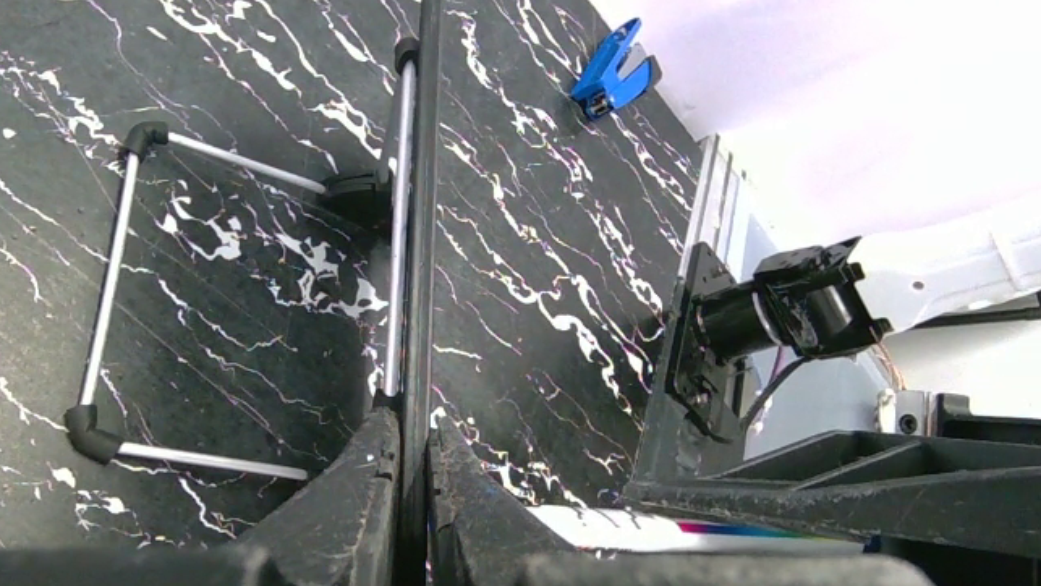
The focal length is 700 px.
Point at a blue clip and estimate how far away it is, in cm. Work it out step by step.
Pixel: (607, 78)
Edge pixels: (597, 47), (632, 100)
Size in the image = sqrt((632 - 597)^2 + (100 - 47)^2) = 64 px
Actual size: about 6.1 cm
Depth = focal length * actual size / size in the image = 700 * 6.1 / 64 = 66.7 cm
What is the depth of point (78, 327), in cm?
28.7
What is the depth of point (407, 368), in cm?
14.1
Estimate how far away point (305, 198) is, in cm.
38.5
